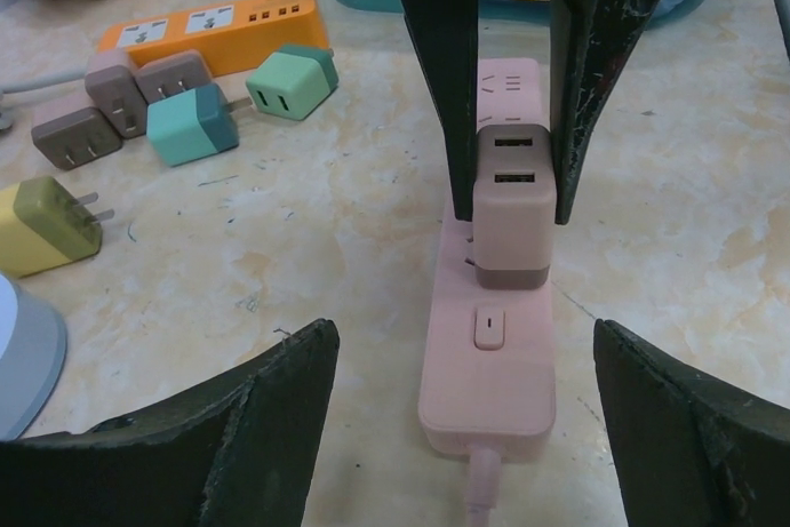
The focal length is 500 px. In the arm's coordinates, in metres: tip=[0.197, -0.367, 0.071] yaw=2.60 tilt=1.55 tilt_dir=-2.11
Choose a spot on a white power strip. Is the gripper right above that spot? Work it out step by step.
White power strip: pixel (18, 334)
Where the gripper would land: (471, 362)
Gap right in the image ≈ -0.195 m
Gap up in the image ≈ 0.029 m
Image right, in the arm's axes = (cos(yaw), sin(yaw)) = (cos(2.60), sin(2.60)) = (-0.857, 0.516)
Image up, in the arm's axes = (-sin(yaw), cos(yaw)) = (-0.516, -0.857)
Move = gap right × image right + gap up × image up = -0.195 × (-0.857, 0.516) + 0.029 × (-0.516, -0.857) = (0.152, -0.125) m
New position = tip + move = (0.197, -0.367) + (0.152, -0.125) = (0.349, -0.492) m
Length of the move = √(0.152² + (-0.125)²) = 0.197 m
Lined up (within 0.02 m)? 0.197 ≥ 0.02, so no
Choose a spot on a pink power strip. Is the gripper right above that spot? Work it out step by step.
Pink power strip: pixel (486, 400)
Where the gripper would land: (471, 362)
Gap right in the image ≈ 0.004 m
Gap up in the image ≈ -0.013 m
Image right, in the arm's axes = (cos(yaw), sin(yaw)) = (cos(2.60), sin(2.60)) = (-0.857, 0.516)
Image up, in the arm's axes = (-sin(yaw), cos(yaw)) = (-0.516, -0.857)
Move = gap right × image right + gap up × image up = 0.004 × (-0.857, 0.516) + (-0.013) × (-0.516, -0.857) = (0.003, 0.013) m
New position = tip + move = (0.197, -0.367) + (0.003, 0.013) = (0.200, -0.354) m
Length of the move = √(0.003² + 0.013²) = 0.013 m
Lined up (within 0.02 m)? 0.013 < 0.02, so yes
